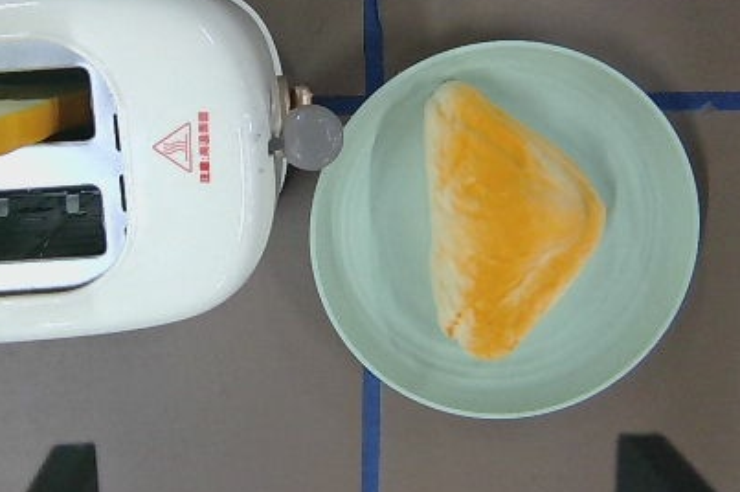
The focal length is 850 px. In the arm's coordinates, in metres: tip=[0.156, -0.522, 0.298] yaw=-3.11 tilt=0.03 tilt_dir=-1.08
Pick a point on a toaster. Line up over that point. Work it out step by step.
Toaster: at (123, 223)
Spot straight below the gripper: (321, 219)
Gap right in the picture ≈ -0.071 m
Gap up in the picture ≈ 0.021 m
Picture right, in the arm's axes = (cos(yaw), sin(yaw)) = (cos(-3.11), sin(-3.11)) = (-1.000, -0.032)
Picture up, in the arm's axes = (-sin(yaw), cos(yaw)) = (0.032, -1.000)
Move = gap right × picture right + gap up × picture up = -0.071 × (-1.000, -0.032) + 0.021 × (0.032, -1.000) = (0.072, -0.019) m
New position = tip + move = (0.156, -0.522) + (0.072, -0.019) = (0.228, -0.541) m
Distance to move = √(0.072² + (-0.019)²) = 0.074 m
Lined up before moving (within 0.02 m)? 0.074 ≥ 0.02, so no
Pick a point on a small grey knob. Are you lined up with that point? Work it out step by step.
Small grey knob: at (311, 134)
Spot straight below the gripper: (321, 219)
Gap right in the picture ≈ -0.005 m
Gap up in the picture ≈ 0.050 m
Picture right, in the arm's axes = (cos(yaw), sin(yaw)) = (cos(-3.11), sin(-3.11)) = (-1.000, -0.032)
Picture up, in the arm's axes = (-sin(yaw), cos(yaw)) = (0.032, -1.000)
Move = gap right × picture right + gap up × picture up = -0.005 × (-1.000, -0.032) + 0.050 × (0.032, -1.000) = (0.007, -0.050) m
New position = tip + move = (0.156, -0.522) + (0.007, -0.050) = (0.163, -0.572) m
Distance to move = √(0.007² + (-0.050)²) = 0.050 m
Lined up (within 0.02 m)? 0.050 ≥ 0.02, so no
